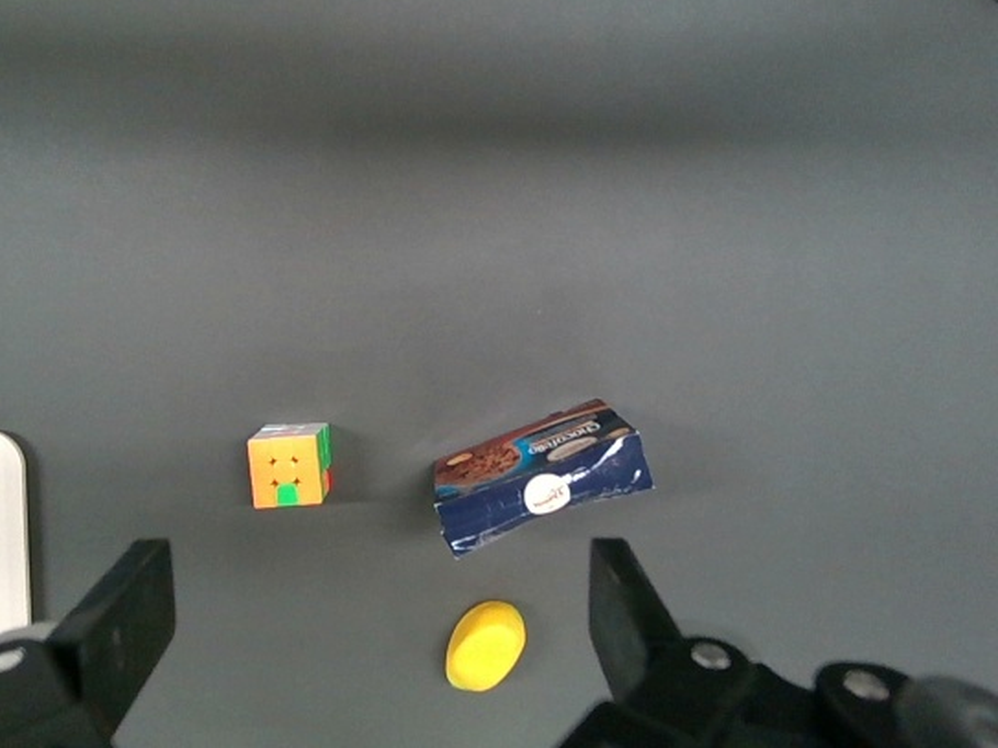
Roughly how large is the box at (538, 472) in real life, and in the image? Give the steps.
Physical span ~ 15.9 cm
Edges: (436, 510), (638, 437)
Apparent span = sqrt((638 - 436)**2 + (510 - 437)**2) = 215 px
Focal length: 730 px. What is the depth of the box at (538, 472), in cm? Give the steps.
Distance from the camera = focal length * physical span / apparent span = 730 * 15.9 / 215 = 54.0 cm
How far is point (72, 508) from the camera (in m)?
0.648
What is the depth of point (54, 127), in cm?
62.2
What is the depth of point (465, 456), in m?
0.618
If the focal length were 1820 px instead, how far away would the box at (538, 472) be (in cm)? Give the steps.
Distance from the camera = focal length * physical span / apparent span = 1820 * 15.9 / 215 = 134.6 cm
